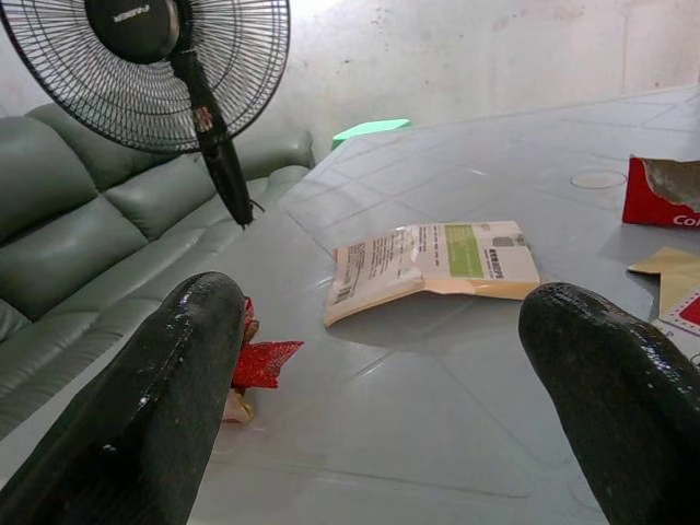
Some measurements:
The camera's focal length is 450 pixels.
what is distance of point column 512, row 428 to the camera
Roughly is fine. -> around 21 cm
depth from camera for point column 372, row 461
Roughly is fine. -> around 21 cm
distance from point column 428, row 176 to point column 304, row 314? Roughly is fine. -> around 31 cm
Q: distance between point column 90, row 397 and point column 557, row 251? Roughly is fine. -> around 34 cm
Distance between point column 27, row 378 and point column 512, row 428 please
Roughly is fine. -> around 107 cm
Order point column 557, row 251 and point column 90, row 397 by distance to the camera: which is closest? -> point column 90, row 397
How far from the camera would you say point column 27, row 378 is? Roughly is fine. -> around 94 cm
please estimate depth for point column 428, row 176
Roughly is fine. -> around 57 cm
